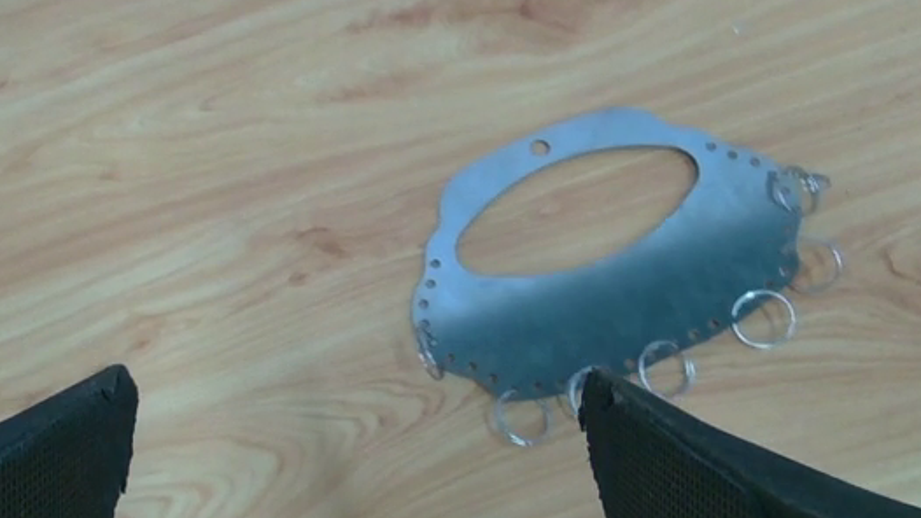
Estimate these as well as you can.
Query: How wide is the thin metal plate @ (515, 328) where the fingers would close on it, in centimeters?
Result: about 11.1 cm
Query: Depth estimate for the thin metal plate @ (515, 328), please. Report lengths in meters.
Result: about 0.317 m
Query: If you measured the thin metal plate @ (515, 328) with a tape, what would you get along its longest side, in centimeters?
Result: about 17.0 cm
